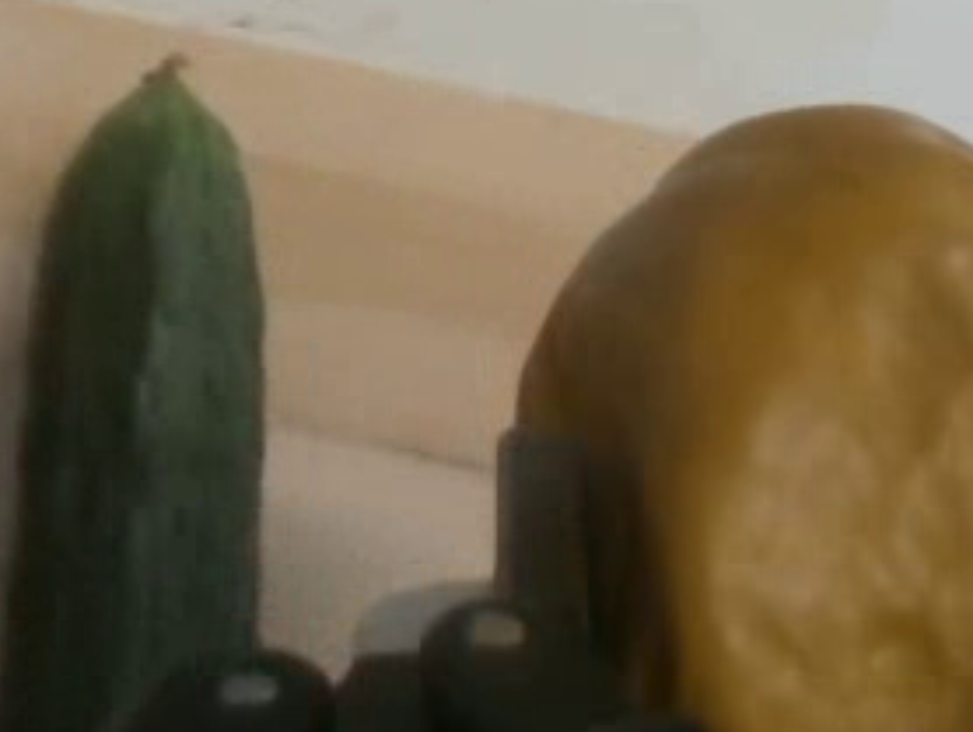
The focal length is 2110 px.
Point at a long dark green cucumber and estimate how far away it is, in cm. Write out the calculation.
Pixel: (145, 344)
Edge pixels: (20, 468), (257, 490)
Size in pixels = sqrt((257 - 20)^2 + (490 - 468)^2) = 238 px
Physical size ≈ 3.6 cm
Distance from the camera = focal length * physical size / size in pixels = 2110 * 3.6 / 238 = 31.9 cm
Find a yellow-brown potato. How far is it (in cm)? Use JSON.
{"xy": [838, 362], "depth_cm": 16.3}
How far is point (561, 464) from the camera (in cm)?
17.1
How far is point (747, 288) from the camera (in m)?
0.168
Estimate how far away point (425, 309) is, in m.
0.366
